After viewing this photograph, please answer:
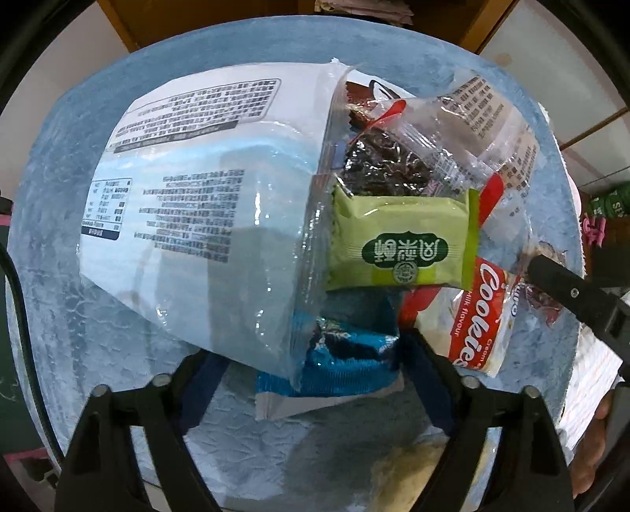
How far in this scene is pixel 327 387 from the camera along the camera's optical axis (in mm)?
82

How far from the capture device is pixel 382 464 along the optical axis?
0.292 ft

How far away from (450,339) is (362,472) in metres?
0.081

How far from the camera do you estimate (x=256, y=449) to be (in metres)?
0.088

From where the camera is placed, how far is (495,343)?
94 millimetres

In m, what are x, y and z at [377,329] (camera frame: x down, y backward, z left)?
(0.025, -0.093, -0.026)

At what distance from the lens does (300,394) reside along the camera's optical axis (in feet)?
0.267

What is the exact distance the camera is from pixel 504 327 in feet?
0.313

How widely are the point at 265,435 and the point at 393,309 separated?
0.080 m

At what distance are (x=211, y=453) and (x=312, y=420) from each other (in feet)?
0.186

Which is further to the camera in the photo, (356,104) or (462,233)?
(356,104)

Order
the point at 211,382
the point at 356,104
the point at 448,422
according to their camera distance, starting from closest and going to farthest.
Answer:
the point at 448,422, the point at 211,382, the point at 356,104

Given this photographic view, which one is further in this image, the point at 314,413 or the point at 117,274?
the point at 314,413

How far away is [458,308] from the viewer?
94mm

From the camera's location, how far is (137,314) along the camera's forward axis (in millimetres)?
90

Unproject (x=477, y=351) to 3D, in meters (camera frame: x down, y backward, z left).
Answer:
(0.041, -0.093, -0.080)

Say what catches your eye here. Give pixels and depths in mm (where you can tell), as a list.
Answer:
- pale yellow snack (410,473)
- green packet (402,244): 75 mm
- shiny blue packet (347,366): 83 mm
- blue blanket (71,307)
- big pale blue bag (197,221)

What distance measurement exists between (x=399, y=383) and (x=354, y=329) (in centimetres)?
3.6
